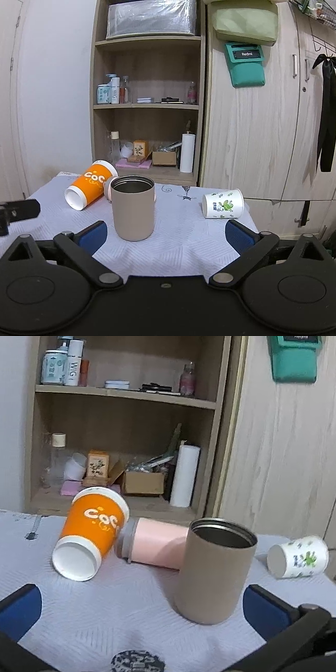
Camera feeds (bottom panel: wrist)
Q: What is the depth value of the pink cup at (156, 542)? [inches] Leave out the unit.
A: 17.1
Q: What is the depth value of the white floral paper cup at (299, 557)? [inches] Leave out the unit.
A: 17.4
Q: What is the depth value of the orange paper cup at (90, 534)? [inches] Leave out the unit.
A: 15.7
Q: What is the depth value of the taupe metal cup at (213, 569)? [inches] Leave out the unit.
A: 12.4
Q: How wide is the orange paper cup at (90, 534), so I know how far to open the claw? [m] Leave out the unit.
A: 0.073
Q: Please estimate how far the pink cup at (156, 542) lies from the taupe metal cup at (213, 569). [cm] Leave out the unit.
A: 13.2
